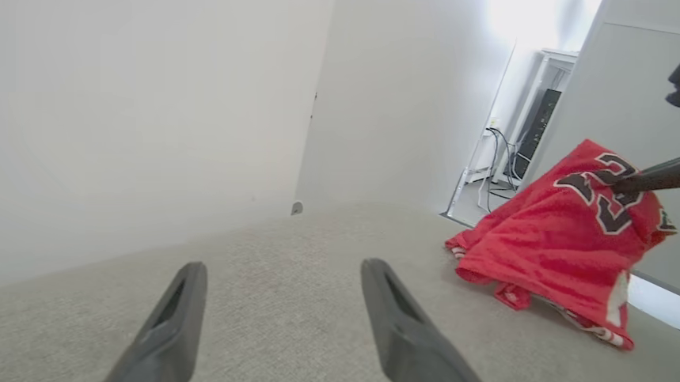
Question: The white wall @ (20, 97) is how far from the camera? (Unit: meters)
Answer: Measured from the camera, the white wall @ (20, 97) is 0.34m away.

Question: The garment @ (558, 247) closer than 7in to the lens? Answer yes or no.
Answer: No

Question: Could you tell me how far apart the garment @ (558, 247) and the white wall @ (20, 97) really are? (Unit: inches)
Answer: The garment @ (558, 247) and the white wall @ (20, 97) sit about 21in from each other.

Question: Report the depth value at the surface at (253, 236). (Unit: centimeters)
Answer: In this image, the depth of the surface at (253, 236) is roughly 39cm.

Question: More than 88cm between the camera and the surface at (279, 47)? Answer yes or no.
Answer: No

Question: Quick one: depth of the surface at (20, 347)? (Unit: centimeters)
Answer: The range from the camera to the surface at (20, 347) is 20cm.

